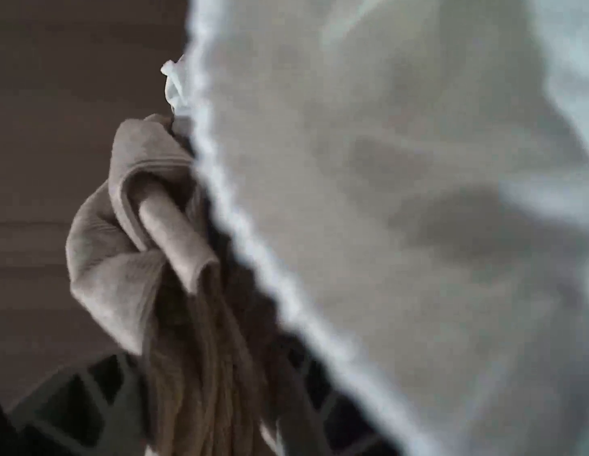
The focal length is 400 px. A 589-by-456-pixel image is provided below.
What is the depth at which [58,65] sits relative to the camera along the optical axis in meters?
0.69

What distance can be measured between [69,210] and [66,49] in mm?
390

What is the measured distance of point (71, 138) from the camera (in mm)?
786

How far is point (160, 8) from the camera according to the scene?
0.71m

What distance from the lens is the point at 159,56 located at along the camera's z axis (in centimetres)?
75.7

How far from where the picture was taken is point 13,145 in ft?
2.44

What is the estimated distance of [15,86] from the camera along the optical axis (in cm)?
68.0

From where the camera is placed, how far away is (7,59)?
0.64 meters

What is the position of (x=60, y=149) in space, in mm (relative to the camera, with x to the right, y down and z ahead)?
(-512, -179, 789)

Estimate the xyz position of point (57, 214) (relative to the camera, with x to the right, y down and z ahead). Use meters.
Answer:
(-0.577, -0.034, 0.880)

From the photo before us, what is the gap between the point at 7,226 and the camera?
0.85 meters

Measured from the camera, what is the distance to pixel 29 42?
645mm

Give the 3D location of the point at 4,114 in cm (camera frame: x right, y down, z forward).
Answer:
(-59.4, -24.2, 70.0)
